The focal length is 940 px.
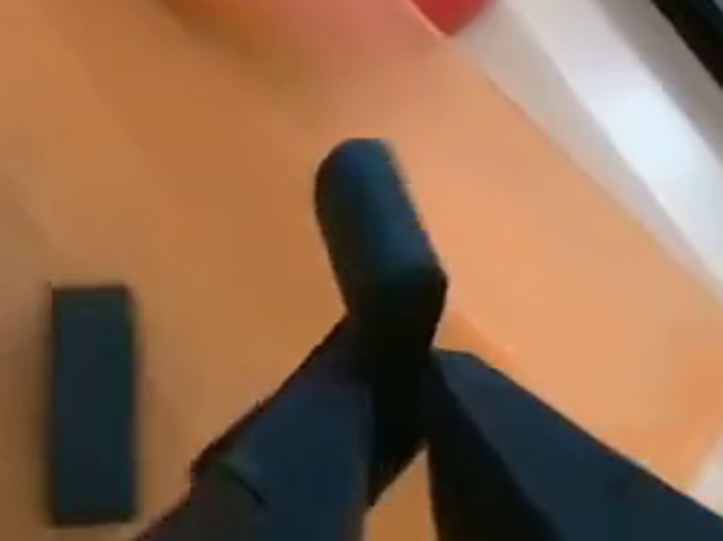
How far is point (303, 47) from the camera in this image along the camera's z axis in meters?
0.254

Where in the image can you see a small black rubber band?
(375, 243)

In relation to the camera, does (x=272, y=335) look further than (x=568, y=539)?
Yes

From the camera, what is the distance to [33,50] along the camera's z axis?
0.812 feet

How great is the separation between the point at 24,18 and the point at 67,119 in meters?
0.032

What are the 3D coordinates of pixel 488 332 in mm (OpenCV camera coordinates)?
(34, 17, 260)

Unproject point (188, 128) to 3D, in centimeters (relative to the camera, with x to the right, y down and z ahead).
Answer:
(-4.7, -3.9, 25.4)

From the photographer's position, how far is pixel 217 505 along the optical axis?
0.227 ft

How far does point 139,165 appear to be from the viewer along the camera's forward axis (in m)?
0.246

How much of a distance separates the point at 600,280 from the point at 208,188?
0.339 feet

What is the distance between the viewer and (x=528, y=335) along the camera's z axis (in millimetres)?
259

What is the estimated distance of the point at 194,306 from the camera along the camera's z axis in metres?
0.238

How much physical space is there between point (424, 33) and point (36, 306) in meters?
0.113

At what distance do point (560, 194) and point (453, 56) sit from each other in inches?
1.57

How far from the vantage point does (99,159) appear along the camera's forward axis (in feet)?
0.798

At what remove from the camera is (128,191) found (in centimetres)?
24.3

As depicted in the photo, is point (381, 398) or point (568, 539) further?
point (381, 398)

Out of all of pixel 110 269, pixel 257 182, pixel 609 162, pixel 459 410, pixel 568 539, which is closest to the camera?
pixel 568 539
